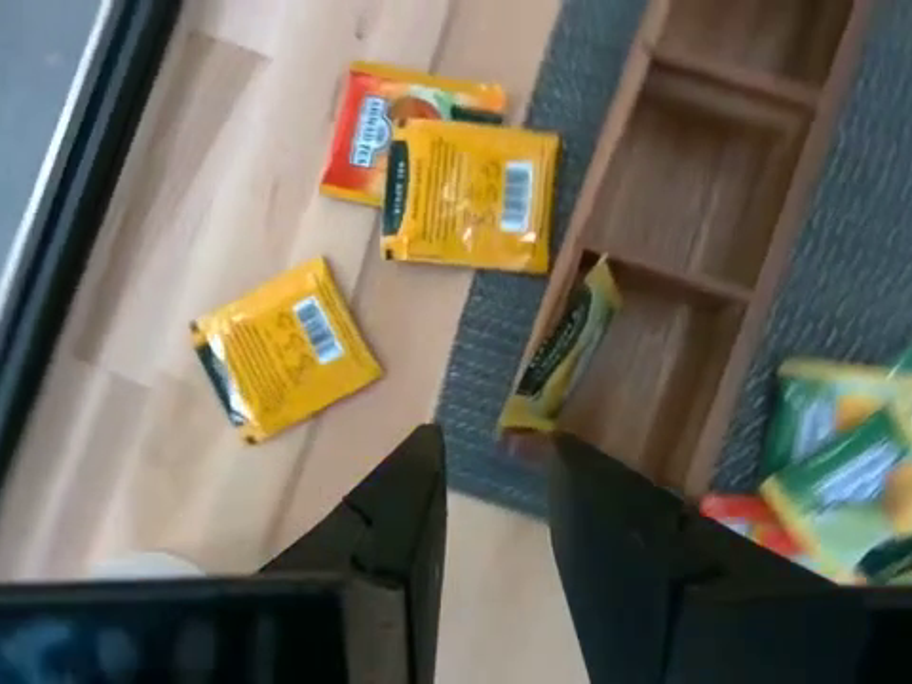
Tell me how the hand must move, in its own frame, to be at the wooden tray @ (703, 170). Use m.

0.10 to the right, 0.04 up and 0.18 forward

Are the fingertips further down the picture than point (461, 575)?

no

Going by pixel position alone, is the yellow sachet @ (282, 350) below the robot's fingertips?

no

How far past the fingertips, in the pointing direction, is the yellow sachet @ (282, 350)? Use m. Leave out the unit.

0.17

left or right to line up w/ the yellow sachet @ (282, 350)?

left

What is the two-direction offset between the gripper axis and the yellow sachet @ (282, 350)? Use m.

0.09 to the left and 0.04 down

